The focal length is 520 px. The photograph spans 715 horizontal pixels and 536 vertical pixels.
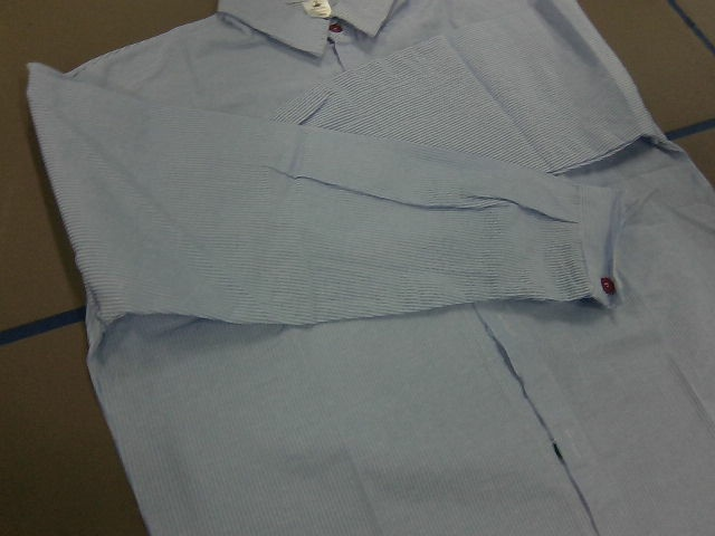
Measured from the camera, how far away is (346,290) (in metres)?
0.383

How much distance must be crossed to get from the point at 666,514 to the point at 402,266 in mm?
249

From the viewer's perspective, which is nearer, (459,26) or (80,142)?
(80,142)

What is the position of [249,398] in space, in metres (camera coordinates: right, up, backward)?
(-0.072, -0.084, -0.345)

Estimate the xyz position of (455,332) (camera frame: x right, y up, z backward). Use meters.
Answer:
(0.072, -0.045, -0.383)

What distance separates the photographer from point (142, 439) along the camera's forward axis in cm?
32.7

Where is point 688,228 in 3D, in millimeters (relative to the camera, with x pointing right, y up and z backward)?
(295, 38, -462)

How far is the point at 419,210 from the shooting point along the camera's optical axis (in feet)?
1.380

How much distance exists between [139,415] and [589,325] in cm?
33.2

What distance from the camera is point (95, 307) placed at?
35.5 centimetres

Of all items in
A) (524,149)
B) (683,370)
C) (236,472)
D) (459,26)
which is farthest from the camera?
(459,26)

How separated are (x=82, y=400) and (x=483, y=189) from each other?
335 millimetres

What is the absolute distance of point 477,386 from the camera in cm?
36.8

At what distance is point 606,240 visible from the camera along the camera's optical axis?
0.427 metres

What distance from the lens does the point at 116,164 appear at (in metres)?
0.407

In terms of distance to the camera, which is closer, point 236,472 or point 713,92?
point 236,472

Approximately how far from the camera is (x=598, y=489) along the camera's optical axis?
0.353 m

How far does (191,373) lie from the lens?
1.144 feet

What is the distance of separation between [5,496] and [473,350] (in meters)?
0.311

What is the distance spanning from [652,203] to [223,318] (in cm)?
38.5

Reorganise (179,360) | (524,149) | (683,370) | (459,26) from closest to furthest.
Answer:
(179,360) < (683,370) < (524,149) < (459,26)

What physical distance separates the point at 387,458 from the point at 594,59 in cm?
43.0

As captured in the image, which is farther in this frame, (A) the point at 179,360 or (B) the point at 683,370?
(B) the point at 683,370
